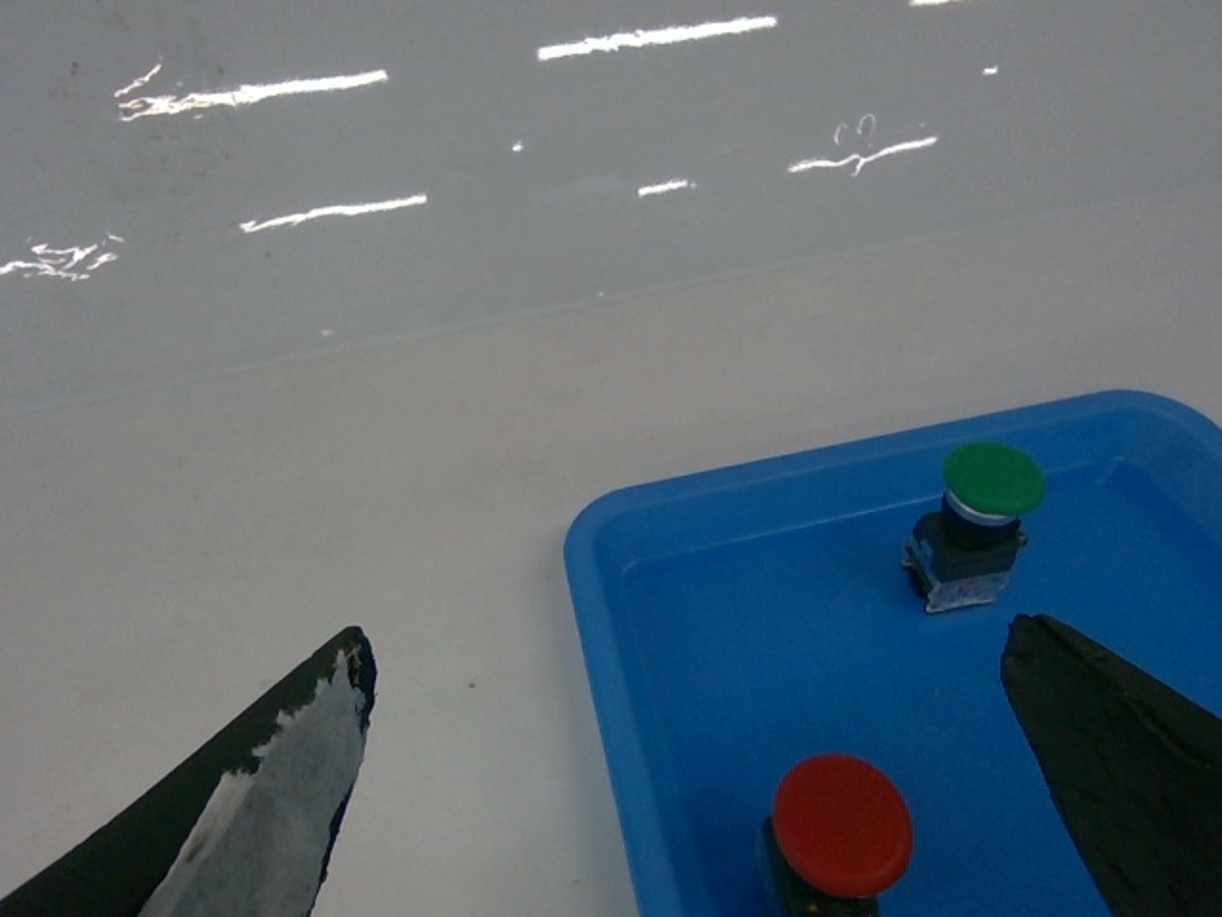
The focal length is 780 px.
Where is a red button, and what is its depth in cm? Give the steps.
Location: (841, 824)
Edges: (798, 872), (889, 780)
Size in pixels = √((889 - 798)² + (872 - 780)²) = 129 px
True size ≈ 3.7 cm
Distance = focal length × true size / size in pixels = 780 × 3.7 / 129 = 22.4 cm
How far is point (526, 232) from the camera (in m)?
0.518
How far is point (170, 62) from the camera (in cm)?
43.6
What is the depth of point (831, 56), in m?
0.515
